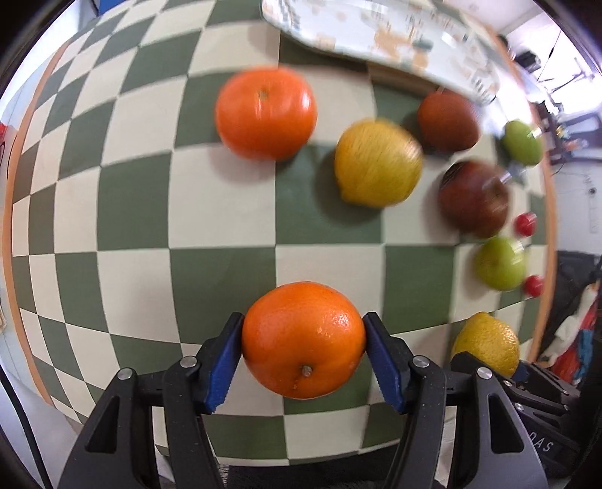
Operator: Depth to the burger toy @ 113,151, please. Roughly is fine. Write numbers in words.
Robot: Not found
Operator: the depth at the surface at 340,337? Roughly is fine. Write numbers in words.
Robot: Nine centimetres
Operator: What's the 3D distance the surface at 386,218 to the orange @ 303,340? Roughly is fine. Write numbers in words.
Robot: Ten centimetres
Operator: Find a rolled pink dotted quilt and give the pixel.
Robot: Not in frame
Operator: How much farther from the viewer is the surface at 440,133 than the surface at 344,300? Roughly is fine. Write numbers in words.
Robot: Two centimetres
